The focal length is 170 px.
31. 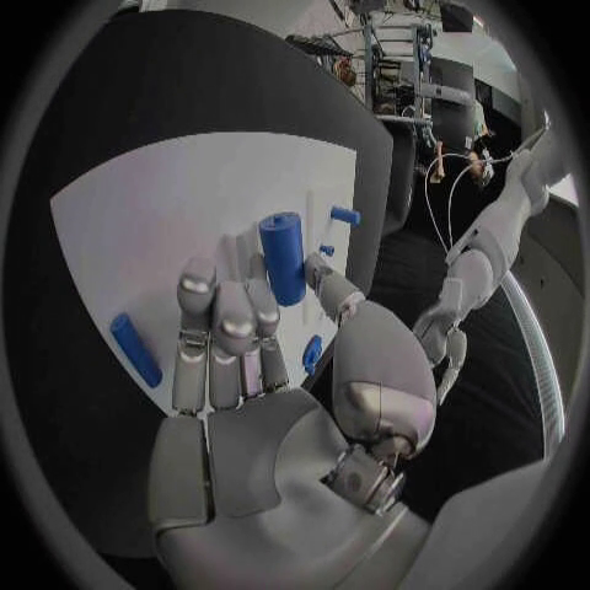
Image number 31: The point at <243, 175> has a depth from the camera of 12.1 centimeters.
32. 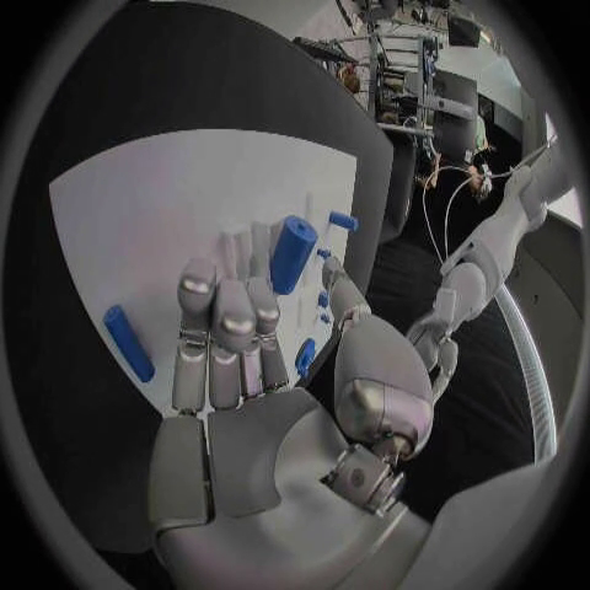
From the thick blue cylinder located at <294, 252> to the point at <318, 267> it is 12.6 centimeters.
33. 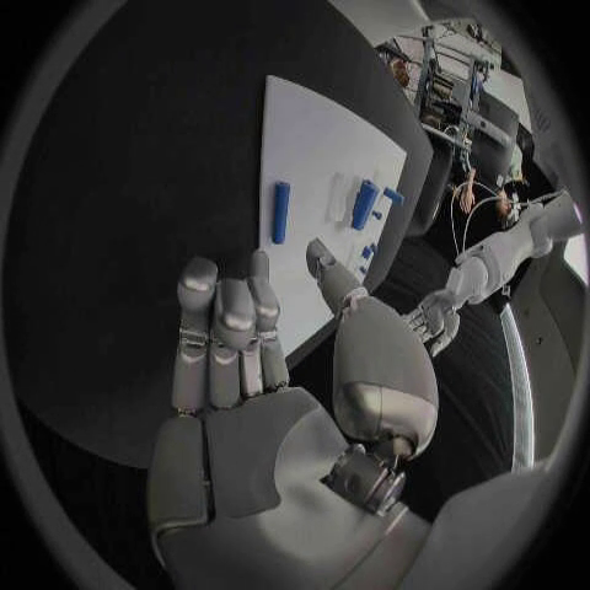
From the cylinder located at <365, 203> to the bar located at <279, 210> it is 14.0 centimeters.
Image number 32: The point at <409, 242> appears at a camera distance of 224.2 centimeters.
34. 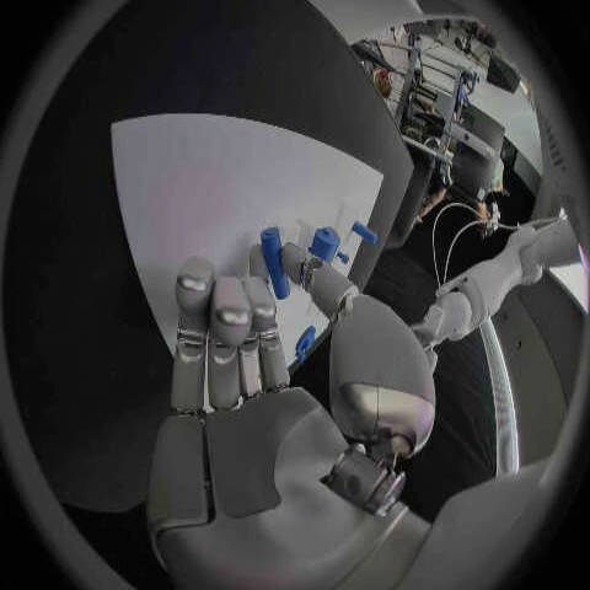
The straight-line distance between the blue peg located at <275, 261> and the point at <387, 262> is 229.7 centimeters.
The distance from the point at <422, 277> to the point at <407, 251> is 42.0 centimeters.
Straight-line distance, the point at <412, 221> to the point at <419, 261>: 160.2 centimeters.
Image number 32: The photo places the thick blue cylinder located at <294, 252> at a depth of 15.0 centimeters.
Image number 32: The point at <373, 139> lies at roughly 29.3 centimeters from the camera.
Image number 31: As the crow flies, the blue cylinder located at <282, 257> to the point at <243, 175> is 6.4 centimeters.
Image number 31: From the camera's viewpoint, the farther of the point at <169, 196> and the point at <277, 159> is the point at <277, 159>.
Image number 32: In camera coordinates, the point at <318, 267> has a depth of 26.8 centimeters.
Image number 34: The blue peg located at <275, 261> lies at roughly 13.4 centimeters from the camera.
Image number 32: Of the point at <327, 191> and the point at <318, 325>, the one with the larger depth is the point at <318, 325>.
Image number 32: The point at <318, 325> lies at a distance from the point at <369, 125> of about 37.3 centimeters.
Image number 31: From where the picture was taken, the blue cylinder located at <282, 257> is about 13.0 centimeters away.
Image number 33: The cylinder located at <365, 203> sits 21.0 centimeters from the camera.
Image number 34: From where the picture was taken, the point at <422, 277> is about 210.2 centimeters away.
